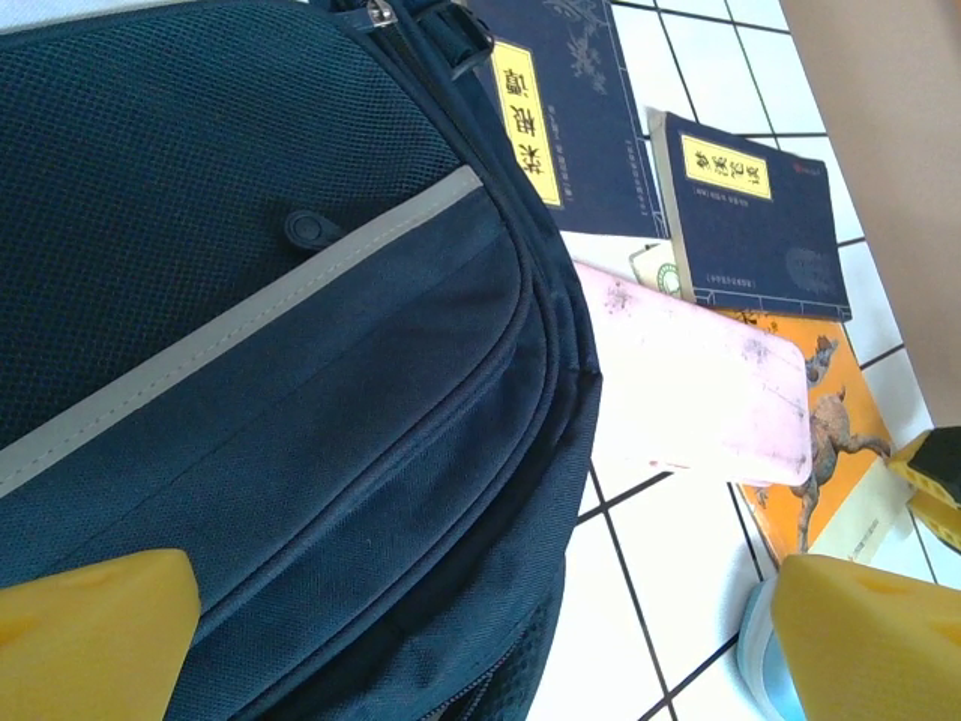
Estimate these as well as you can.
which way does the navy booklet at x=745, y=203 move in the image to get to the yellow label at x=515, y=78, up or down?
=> Up
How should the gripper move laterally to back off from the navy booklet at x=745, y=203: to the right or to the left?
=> Left
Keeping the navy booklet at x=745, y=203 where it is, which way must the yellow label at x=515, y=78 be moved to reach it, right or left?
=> Right
